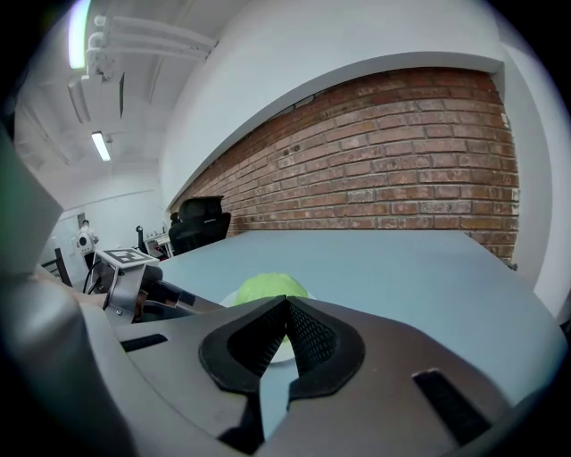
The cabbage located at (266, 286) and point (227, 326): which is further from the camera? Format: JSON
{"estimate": "cabbage located at (266, 286)"}

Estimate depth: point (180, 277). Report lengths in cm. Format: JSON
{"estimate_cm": 36.6}

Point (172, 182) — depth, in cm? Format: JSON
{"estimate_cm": 185.9}

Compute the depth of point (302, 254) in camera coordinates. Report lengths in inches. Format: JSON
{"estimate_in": 16.3}

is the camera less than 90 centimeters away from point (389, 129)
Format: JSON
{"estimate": true}

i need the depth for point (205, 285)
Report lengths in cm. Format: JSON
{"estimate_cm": 31.1}

